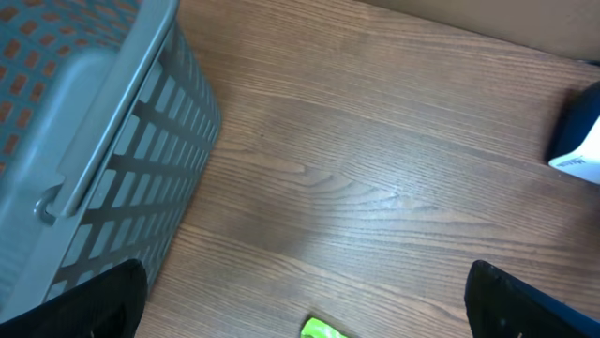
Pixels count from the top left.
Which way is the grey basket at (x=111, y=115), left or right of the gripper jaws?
left
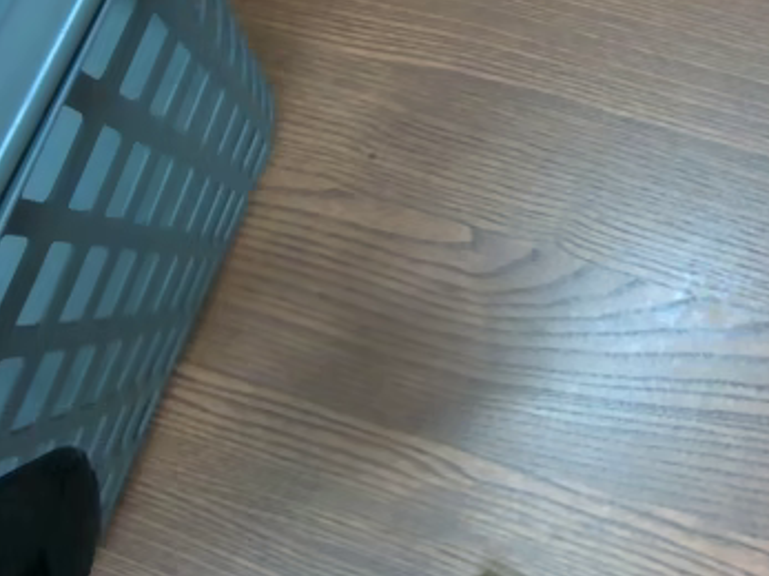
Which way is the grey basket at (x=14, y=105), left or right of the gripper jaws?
left
